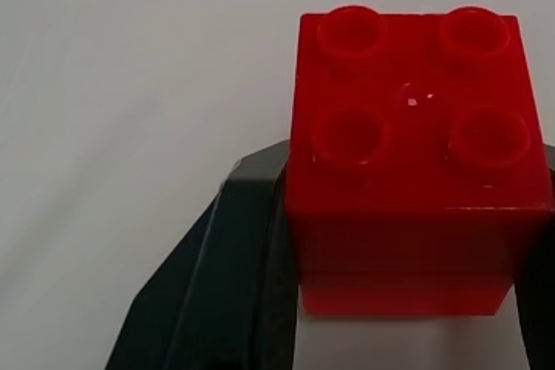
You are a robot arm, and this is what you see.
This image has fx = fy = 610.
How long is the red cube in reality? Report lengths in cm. approx. 4.4 centimeters
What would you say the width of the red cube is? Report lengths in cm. approx. 3.1 centimeters
